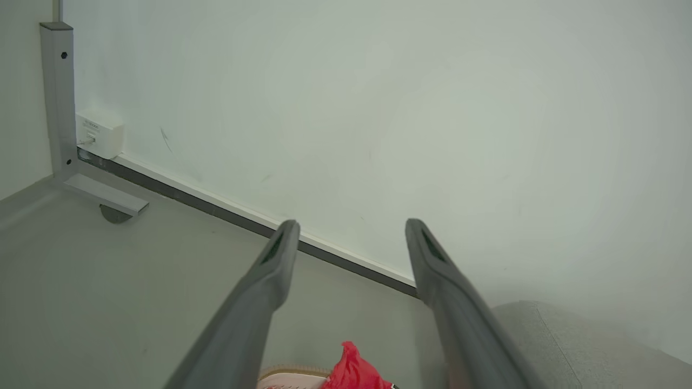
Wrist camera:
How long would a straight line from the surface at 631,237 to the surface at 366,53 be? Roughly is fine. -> 35 inches.
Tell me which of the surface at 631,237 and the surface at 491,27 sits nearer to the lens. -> The surface at 491,27.
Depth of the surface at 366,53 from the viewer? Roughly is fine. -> 21 inches.
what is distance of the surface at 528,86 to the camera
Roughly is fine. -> 21 inches.
